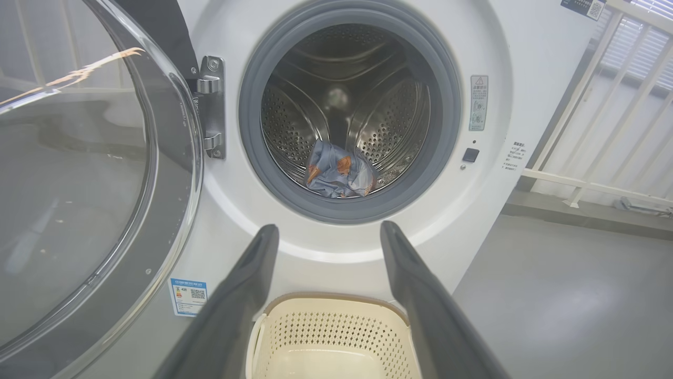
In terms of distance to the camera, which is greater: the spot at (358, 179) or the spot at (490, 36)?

The spot at (358, 179).

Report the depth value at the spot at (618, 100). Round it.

48 inches.

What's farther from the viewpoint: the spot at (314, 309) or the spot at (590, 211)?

The spot at (590, 211).

